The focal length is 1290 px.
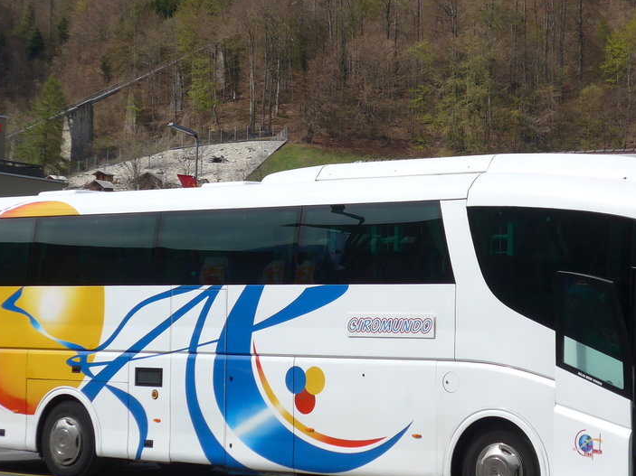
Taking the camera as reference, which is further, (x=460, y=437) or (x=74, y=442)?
(x=74, y=442)

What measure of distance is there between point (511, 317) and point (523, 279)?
1.30ft

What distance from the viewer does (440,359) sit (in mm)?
13189

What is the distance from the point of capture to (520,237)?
1266cm

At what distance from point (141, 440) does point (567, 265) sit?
621cm

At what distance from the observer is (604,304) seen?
39.2 ft

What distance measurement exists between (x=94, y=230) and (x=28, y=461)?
4907 millimetres

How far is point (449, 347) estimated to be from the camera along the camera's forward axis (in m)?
13.1

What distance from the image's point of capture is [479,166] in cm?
1345

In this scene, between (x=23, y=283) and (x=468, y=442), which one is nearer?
(x=468, y=442)

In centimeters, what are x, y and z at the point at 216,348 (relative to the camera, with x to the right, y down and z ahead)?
(-118, 129, 1521)

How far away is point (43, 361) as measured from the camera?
16.9 m

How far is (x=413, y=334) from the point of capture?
13.4 metres

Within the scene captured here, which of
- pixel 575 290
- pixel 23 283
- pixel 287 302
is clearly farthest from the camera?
pixel 23 283

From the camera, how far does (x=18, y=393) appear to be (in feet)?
56.4

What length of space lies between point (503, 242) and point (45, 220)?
689cm

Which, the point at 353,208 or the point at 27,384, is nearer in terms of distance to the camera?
the point at 353,208

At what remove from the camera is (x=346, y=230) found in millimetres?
14115

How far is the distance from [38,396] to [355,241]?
211 inches

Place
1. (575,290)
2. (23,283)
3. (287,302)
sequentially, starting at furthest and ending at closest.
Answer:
(23,283) → (287,302) → (575,290)

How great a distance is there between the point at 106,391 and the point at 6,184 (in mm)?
50538

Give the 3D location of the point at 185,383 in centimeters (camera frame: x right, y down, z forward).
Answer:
(-157, 173, 1548)

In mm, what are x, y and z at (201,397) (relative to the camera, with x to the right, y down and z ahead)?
(-1366, 1879, 15301)
